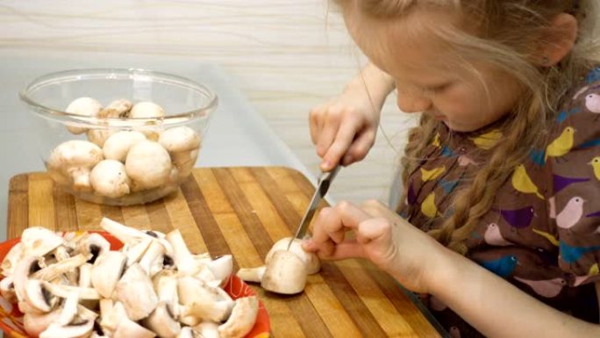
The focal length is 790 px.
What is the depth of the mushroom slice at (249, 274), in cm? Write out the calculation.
Opposite edges: (236, 274), (265, 271)
True size ≈ 2.9 cm
Size in pixels = √((265 - 236)² + (274 - 271)²) = 29 px
Depth = focal length · true size / size in pixels = 790 · 2.9 / 29 = 79.0 cm
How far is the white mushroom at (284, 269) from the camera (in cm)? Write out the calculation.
Opposite edges: (262, 276), (307, 276)
True size ≈ 4.4 cm
Size in pixels = 307 - 262 = 45 px
Depth = focal length · true size / size in pixels = 790 · 4.4 / 45 = 77.2 cm
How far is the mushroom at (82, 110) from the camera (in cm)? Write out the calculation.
Opposite edges: (93, 98), (70, 132)
True size ≈ 5.0 cm
Size in pixels = √((93 - 70)² + (132 - 98)²) = 41 px
Depth = focal length · true size / size in pixels = 790 · 5.0 / 41 = 96.3 cm
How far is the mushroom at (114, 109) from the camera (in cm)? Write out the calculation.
Opposite edges: (98, 111), (130, 111)
True size ≈ 3.8 cm
Size in pixels = 130 - 98 = 32 px
Depth = focal length · true size / size in pixels = 790 · 3.8 / 32 = 93.8 cm
